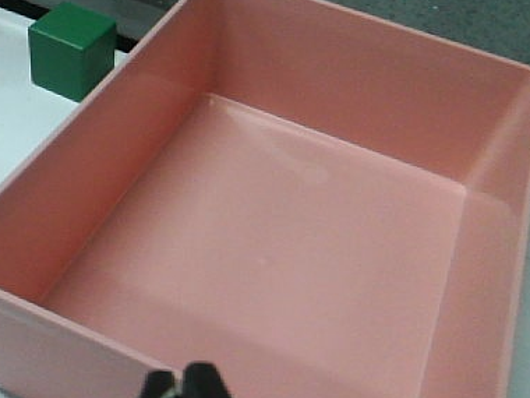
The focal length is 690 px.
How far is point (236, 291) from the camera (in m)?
0.422
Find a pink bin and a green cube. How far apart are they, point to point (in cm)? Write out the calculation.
Pink bin: at (286, 199), depth ≈ 48.3 cm
Green cube: at (73, 39), depth ≈ 50.3 cm
Gap across the image ≈ 19.3 cm
Depth gap = 50.3 - 48.3 = 2.0 cm
Distance = sqrt(gap across the image^2 + depth gap^2) = sqrt(19.3^2 + 2.0^2) = 19.4 cm
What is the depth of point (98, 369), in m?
0.292
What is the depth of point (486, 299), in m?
0.353
